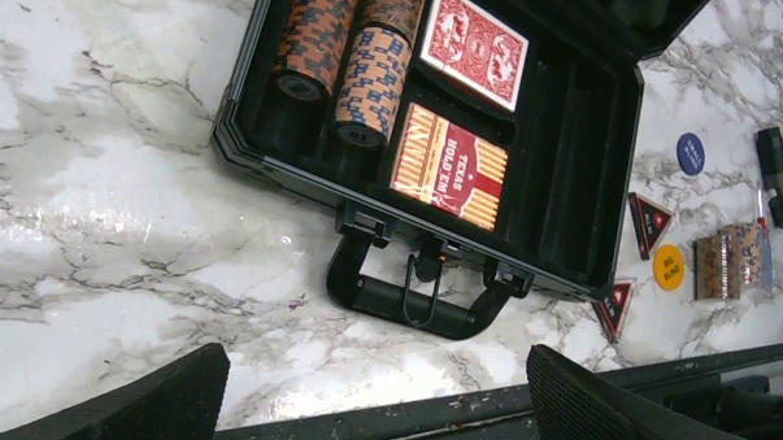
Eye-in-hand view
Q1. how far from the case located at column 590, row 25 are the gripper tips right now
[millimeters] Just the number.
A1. 383

